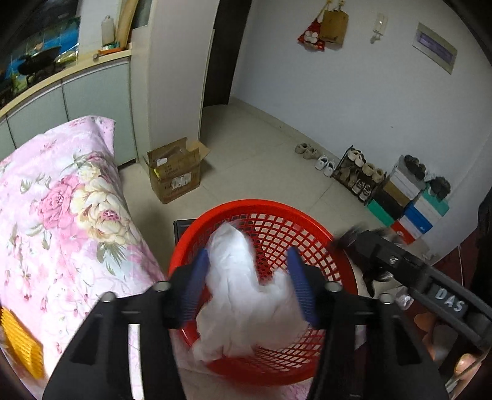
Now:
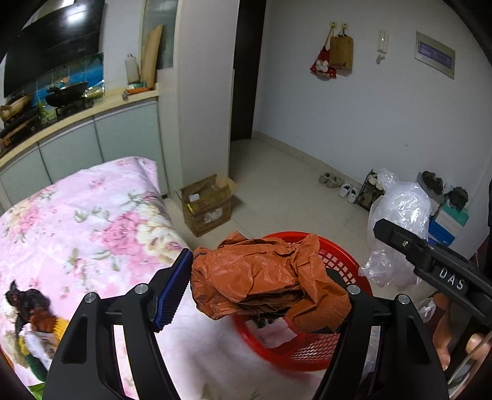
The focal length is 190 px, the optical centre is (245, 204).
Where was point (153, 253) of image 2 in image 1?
[84, 225]
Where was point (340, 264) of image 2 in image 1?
[318, 244]
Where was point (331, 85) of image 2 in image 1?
[318, 57]
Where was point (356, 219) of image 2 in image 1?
[332, 193]
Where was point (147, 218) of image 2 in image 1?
[86, 182]
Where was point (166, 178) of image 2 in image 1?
[134, 142]
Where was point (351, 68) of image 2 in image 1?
[342, 43]
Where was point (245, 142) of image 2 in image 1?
[221, 107]
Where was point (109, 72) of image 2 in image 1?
[85, 36]
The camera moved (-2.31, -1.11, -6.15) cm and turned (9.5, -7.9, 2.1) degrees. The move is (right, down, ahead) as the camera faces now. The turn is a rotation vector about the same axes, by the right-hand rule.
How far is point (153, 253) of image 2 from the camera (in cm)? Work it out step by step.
In image 1: (84, 225)
Lens distortion: too large to triangulate
Estimated depth ≈ 21.3 cm
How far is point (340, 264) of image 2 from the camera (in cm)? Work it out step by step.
In image 1: (318, 244)
Lens distortion: too large to triangulate
Estimated depth ≈ 26.9 cm
